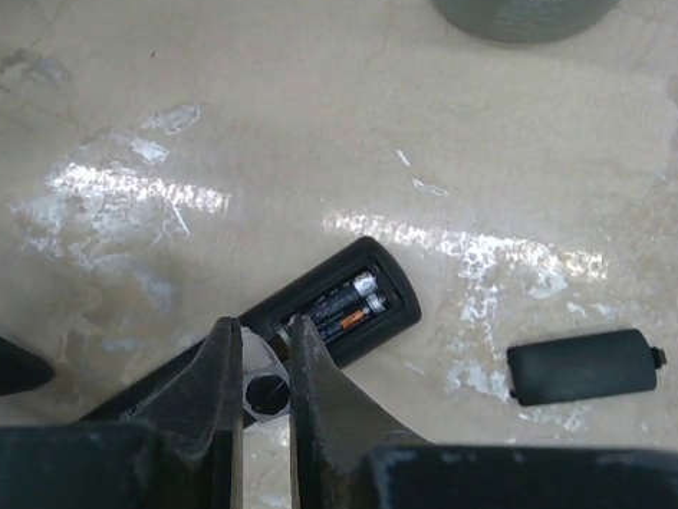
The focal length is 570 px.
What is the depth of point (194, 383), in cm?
9.8
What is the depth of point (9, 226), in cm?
30.2
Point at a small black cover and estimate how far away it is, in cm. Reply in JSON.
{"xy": [612, 363], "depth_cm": 24.1}
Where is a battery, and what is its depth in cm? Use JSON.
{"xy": [372, 305], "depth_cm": 25.3}
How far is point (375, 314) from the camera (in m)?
0.252
